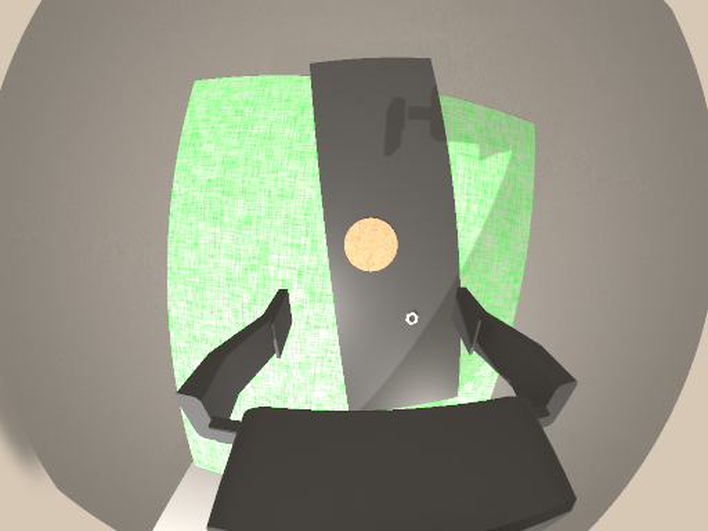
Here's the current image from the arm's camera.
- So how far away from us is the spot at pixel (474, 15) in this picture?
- Roughly 1042 millimetres.
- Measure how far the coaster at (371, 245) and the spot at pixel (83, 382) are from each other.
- Roughly 2418 millimetres.
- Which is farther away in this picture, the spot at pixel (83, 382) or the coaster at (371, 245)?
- The spot at pixel (83, 382).
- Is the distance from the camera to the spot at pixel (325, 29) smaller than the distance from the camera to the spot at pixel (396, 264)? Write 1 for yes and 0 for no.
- 0
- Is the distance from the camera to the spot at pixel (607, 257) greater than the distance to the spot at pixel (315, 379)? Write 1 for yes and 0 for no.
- 1
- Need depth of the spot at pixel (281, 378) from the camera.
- Roughly 484 millimetres.
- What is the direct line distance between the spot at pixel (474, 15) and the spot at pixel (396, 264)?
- Roughly 1646 millimetres.
